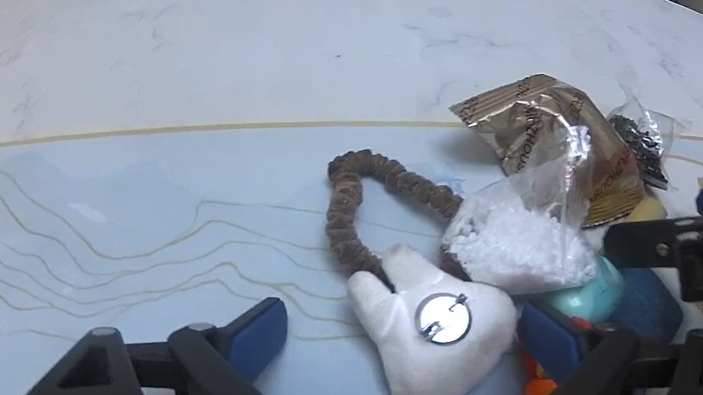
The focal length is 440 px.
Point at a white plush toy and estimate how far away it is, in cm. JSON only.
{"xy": [439, 335], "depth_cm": 12.5}
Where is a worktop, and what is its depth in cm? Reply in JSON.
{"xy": [239, 34], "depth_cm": 24.9}
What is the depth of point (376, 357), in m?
0.145
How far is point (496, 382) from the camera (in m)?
0.145
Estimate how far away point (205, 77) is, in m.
0.219
